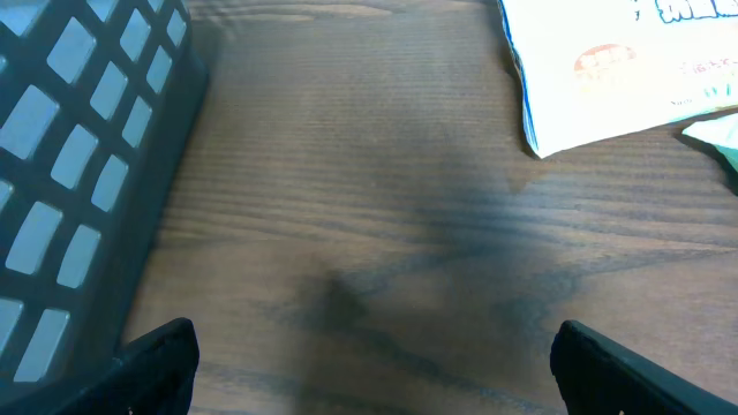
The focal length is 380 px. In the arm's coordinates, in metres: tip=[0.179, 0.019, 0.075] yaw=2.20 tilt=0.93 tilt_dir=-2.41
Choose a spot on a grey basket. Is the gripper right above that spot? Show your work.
Grey basket: at (104, 74)
Where the gripper would land: (393, 365)
Error right in the image ~ -0.118 m
Error up in the image ~ 0.112 m
Image right, in the arm's axes = (cos(yaw), sin(yaw)) = (cos(2.20), sin(2.20)) = (-0.589, 0.808)
Image up, in the arm's axes = (-sin(yaw), cos(yaw)) = (-0.808, -0.589)
Move = error right * image right + error up * image up = -0.118 * (-0.589, 0.808) + 0.112 * (-0.808, -0.589) = (-0.021, -0.161) m
New position = tip + move = (0.179, 0.019) + (-0.021, -0.161) = (0.158, -0.142) m
Length of the move = sqrt((-0.021)**2 + (-0.161)**2) = 0.162 m
Lined up (within 0.02 m)? 0.162 >= 0.02, so no
